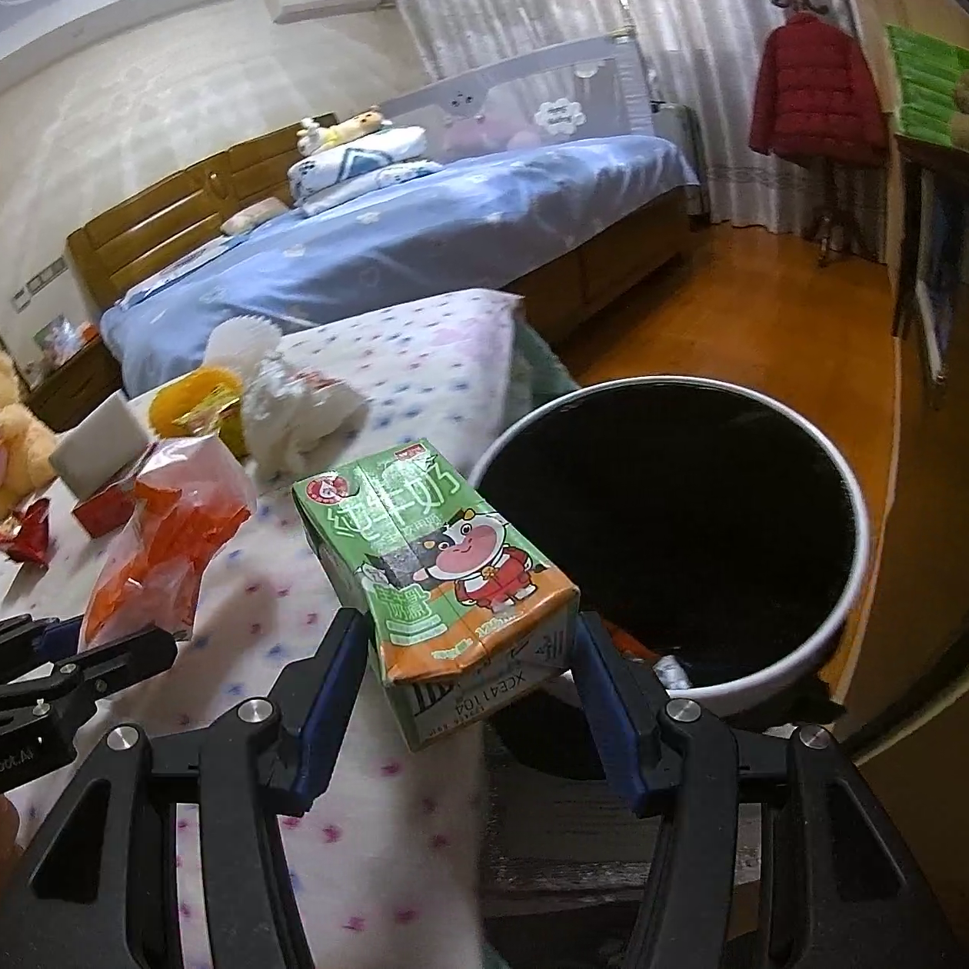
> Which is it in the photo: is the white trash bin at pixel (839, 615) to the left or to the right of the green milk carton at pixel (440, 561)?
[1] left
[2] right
[2] right
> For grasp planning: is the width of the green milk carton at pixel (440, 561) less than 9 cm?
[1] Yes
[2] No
[1] Yes
